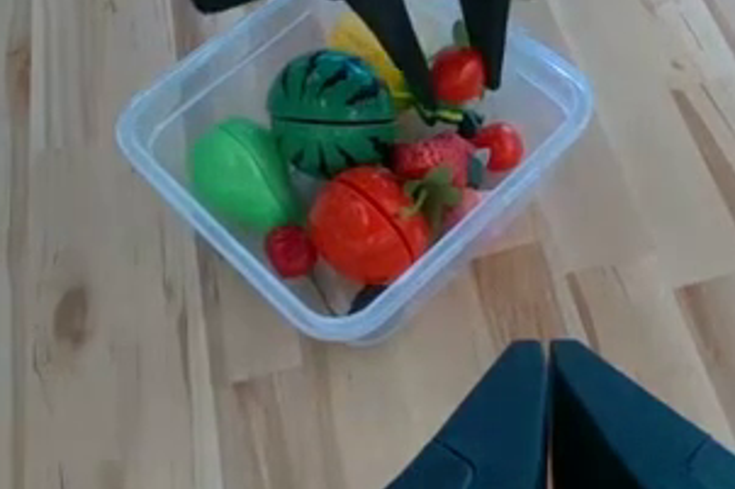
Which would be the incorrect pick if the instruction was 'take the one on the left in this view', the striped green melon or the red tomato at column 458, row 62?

The red tomato

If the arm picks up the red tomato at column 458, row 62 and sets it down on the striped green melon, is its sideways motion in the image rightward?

No

